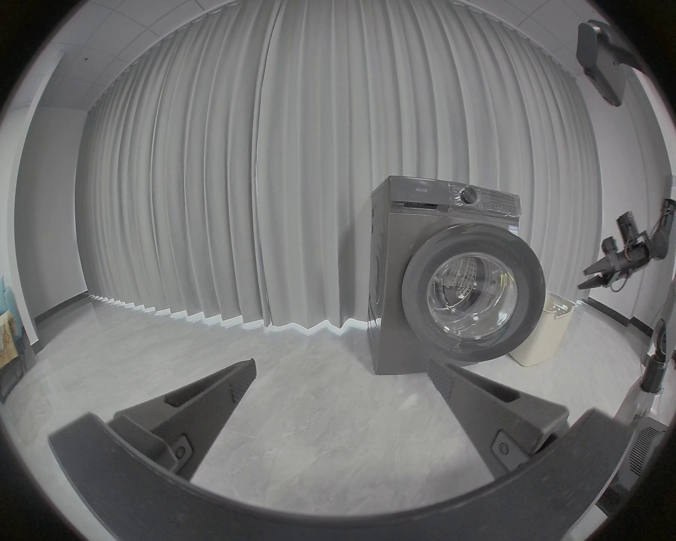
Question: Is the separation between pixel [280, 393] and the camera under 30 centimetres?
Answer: No

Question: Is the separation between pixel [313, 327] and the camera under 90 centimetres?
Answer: No

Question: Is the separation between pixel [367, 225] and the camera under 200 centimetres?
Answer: Yes

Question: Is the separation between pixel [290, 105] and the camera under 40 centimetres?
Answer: No

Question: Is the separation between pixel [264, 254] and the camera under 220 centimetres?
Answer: Yes

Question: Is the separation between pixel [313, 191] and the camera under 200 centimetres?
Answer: Yes

